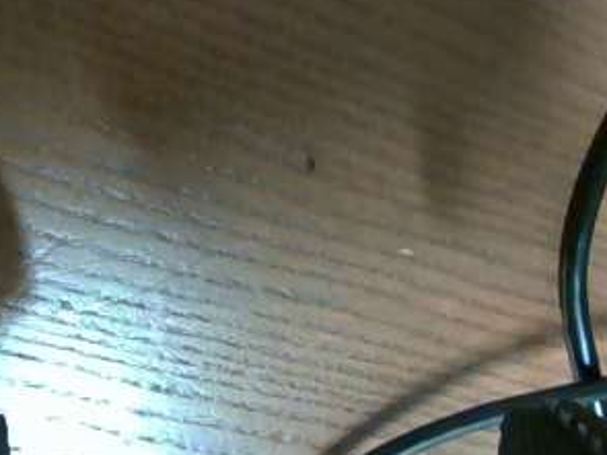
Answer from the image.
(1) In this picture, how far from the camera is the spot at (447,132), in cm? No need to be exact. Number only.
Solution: 13
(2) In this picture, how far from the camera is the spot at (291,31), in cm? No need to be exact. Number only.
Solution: 11
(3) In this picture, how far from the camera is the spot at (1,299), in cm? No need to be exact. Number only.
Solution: 11
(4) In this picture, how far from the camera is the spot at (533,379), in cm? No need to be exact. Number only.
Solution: 15
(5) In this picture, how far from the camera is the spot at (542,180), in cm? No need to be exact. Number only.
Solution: 14
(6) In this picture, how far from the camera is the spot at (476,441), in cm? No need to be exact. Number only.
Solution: 15
